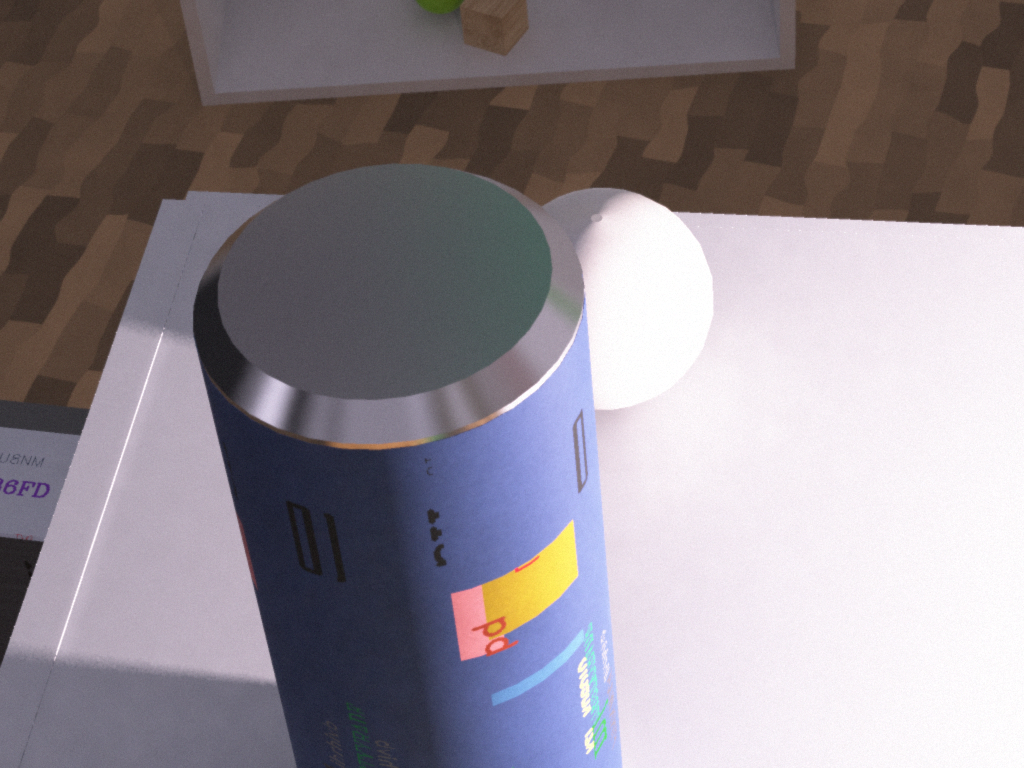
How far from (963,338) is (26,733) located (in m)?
0.198

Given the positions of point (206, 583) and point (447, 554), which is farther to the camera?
point (206, 583)

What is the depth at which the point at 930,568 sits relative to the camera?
47.1 cm

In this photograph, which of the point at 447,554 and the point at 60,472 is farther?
the point at 60,472

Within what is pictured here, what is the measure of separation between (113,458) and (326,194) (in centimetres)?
16.5

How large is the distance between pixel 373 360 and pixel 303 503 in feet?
0.075

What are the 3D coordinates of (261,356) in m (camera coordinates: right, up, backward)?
(-0.033, 0.004, -0.333)

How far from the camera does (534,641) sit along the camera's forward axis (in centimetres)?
36.5

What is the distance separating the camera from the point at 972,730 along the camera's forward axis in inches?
17.55

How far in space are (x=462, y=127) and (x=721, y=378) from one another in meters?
2.148

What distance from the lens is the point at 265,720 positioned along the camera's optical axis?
45.9 cm

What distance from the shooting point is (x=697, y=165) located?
8.431ft

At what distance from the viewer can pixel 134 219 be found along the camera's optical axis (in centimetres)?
257.9

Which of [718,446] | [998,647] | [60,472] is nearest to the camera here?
[998,647]

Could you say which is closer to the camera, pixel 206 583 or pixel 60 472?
pixel 206 583

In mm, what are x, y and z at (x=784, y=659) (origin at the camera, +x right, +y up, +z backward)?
(49, -49, -459)

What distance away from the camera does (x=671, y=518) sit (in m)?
0.484

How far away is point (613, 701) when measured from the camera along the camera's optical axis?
0.403 m

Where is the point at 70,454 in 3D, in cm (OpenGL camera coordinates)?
(-13.0, -2.1, -75.5)

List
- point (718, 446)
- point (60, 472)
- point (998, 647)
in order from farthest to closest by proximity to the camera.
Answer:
point (60, 472), point (718, 446), point (998, 647)

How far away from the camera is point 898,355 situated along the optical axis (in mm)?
508

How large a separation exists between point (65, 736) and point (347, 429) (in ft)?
0.513

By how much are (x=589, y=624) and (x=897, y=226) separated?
18.3 cm
